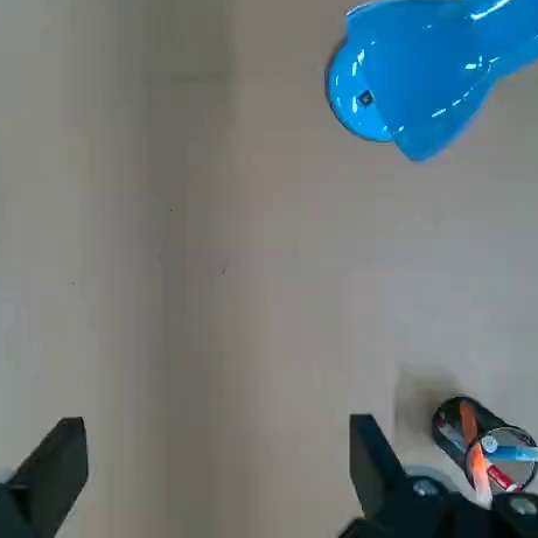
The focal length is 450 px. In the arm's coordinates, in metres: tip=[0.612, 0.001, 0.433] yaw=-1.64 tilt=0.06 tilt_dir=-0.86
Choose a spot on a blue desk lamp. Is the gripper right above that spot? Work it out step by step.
Blue desk lamp: at (432, 65)
Where the gripper would land: (226, 278)
Gap right in the image ~ 0.120 m
Gap up in the image ~ 0.158 m
Image right, in the arm's axes = (cos(yaw), sin(yaw)) = (cos(-1.64), sin(-1.64)) = (-0.069, -0.998)
Image up, in the arm's axes = (-sin(yaw), cos(yaw)) = (0.998, -0.069)
Move = gap right * image right + gap up * image up = 0.120 * (-0.069, -0.998) + 0.158 * (0.998, -0.069) = (0.149, -0.131) m
Target = tip + move = (0.612, 0.001) + (0.149, -0.131) = (0.761, -0.130) m
Distance to move = sqrt(0.149**2 + (-0.131)**2) = 0.198 m
Lined up (within 0.02 m)? 0.198 >= 0.02, so no
